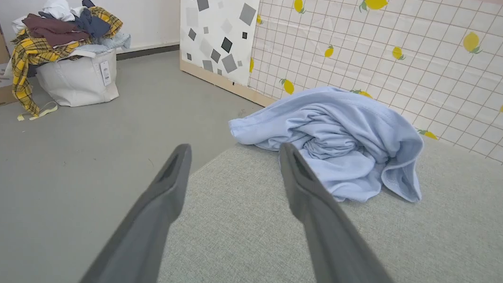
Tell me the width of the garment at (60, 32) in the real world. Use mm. 104 mm.
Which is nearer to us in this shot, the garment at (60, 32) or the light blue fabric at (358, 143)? The light blue fabric.
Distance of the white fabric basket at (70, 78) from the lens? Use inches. 40.9 in.
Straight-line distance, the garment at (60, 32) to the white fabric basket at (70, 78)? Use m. 0.200 m.
